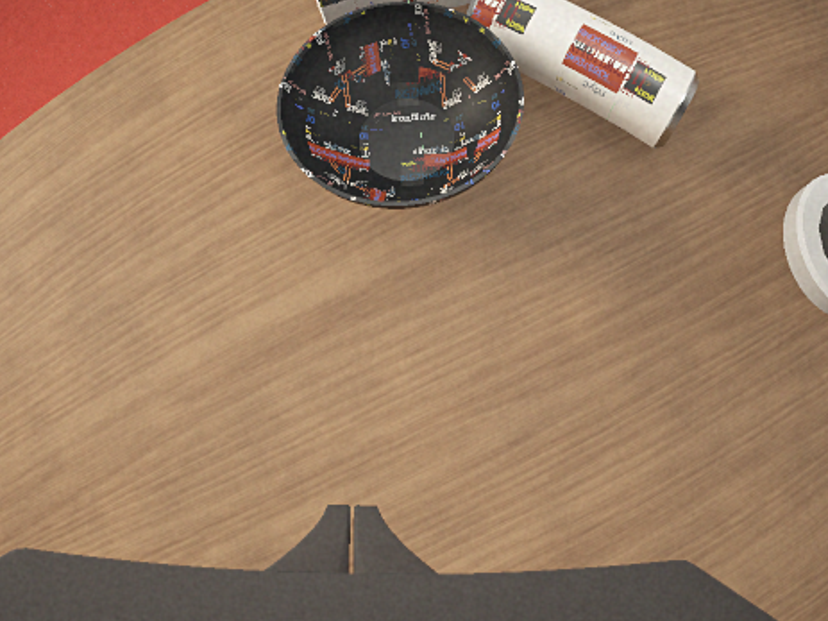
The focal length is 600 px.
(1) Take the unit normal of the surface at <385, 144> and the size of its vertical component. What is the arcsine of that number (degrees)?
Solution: 90
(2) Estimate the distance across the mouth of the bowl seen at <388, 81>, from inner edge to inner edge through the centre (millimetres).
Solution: 123
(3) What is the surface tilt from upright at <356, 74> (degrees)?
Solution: 40
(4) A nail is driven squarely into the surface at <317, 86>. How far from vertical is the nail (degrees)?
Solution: 57
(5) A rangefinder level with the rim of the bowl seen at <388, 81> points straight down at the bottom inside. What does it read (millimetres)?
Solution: 50
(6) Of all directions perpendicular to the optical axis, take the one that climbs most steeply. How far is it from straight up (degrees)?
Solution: 77
